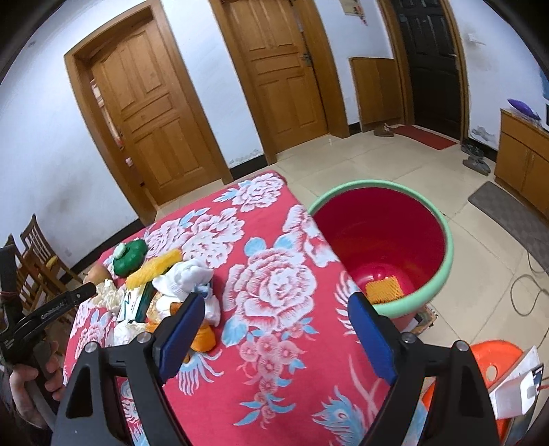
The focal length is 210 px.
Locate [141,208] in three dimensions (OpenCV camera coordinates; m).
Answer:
(-1.255, -0.284, 1.686)

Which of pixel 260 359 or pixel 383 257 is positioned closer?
pixel 260 359

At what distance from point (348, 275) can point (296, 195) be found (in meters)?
1.23

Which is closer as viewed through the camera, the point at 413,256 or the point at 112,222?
the point at 413,256

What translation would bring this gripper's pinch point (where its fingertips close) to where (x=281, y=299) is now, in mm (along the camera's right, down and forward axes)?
(6, 30, 92)

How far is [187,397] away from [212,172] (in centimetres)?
203.7

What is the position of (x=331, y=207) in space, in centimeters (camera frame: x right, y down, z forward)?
(10.1, -5.6, 36.7)

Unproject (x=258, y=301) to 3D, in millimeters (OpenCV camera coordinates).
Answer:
(-19, 70, 228)

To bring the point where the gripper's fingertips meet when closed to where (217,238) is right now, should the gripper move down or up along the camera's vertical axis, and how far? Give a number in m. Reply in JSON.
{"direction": "up", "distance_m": 0.036}

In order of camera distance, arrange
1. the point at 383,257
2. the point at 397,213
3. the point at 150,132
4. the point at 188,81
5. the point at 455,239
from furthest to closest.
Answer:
the point at 150,132, the point at 188,81, the point at 455,239, the point at 383,257, the point at 397,213

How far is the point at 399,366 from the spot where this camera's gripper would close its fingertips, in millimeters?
86

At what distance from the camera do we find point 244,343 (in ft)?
0.63

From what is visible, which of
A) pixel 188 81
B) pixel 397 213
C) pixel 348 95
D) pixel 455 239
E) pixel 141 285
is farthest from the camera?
pixel 348 95

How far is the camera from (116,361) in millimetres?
54

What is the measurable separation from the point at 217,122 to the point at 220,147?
0.23 m

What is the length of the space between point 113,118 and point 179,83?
0.81 meters

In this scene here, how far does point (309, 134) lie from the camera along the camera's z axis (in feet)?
6.98

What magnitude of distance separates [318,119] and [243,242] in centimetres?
228.0

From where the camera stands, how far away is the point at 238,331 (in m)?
0.20

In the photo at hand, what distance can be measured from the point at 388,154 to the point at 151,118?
2.16 m

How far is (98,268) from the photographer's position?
0.30 m

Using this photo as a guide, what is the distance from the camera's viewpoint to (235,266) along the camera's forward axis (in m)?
0.28

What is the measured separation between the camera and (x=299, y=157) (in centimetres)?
187.4

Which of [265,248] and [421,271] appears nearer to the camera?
[265,248]

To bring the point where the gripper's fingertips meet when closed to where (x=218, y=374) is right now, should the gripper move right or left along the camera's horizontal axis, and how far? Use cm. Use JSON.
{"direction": "left", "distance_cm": 5.7}

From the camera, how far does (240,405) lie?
0.14 m

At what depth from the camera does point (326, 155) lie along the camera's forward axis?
175.8cm
